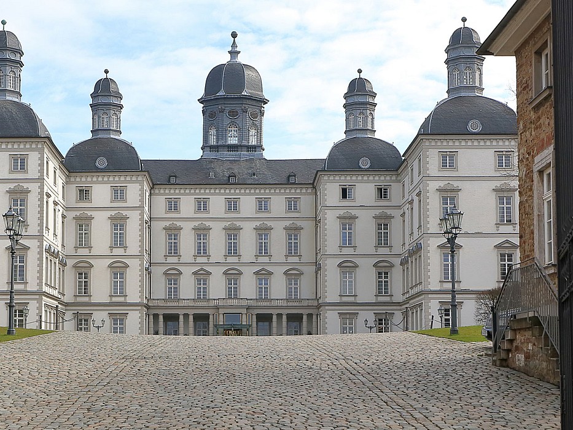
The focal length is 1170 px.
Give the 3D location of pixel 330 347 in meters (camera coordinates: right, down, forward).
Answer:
(0.94, 2.88, 25.55)

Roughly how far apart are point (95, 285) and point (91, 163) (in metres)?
6.87

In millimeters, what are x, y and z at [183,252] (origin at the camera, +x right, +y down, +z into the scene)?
(-6092, 2197, 68869)

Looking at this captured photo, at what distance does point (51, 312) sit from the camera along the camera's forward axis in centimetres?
5885

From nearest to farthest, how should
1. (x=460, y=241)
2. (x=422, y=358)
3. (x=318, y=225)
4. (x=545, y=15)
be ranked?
(x=545, y=15) < (x=422, y=358) < (x=460, y=241) < (x=318, y=225)

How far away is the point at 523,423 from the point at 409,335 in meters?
18.6

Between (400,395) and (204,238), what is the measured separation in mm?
54427

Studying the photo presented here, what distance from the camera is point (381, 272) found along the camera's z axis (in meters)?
65.8

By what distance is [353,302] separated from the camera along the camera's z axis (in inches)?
2592

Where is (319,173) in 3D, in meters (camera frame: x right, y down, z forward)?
(1.84, -2.35, 66.66)

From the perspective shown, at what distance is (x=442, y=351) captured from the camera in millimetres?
22316

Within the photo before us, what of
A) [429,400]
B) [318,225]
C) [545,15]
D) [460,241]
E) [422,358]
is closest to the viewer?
[429,400]

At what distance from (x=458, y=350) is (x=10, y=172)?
123 feet

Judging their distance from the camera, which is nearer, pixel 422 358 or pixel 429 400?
pixel 429 400

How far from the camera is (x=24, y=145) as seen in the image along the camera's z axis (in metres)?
55.3

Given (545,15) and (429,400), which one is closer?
(429,400)

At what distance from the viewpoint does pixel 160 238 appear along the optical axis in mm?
68840

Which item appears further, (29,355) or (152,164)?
(152,164)

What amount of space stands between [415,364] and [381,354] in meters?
3.02

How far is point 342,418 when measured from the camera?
1256 cm

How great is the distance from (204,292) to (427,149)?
741 inches

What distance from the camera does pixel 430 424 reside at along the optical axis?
39.4ft

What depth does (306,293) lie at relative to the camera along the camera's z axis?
6956 cm
